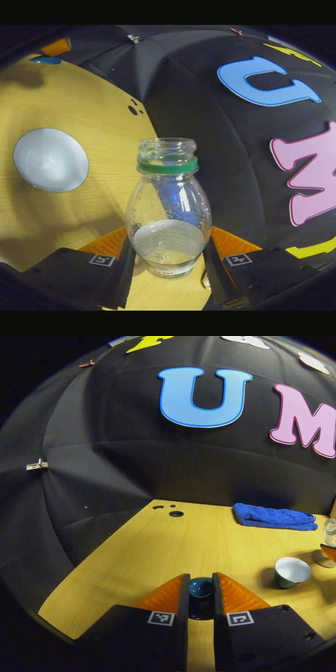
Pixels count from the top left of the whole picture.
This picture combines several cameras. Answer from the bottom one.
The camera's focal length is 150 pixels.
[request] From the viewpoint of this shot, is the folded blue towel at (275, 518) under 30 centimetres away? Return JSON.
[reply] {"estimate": false}
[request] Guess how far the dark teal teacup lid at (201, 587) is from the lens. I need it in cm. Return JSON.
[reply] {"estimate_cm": 10.1}
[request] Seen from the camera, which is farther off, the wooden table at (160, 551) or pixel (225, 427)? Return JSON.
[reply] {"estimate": "pixel (225, 427)"}
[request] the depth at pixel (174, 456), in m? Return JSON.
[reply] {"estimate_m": 0.528}
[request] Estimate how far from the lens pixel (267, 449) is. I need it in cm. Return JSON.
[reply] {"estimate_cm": 41.1}
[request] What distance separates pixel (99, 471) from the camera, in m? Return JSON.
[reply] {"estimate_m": 0.580}
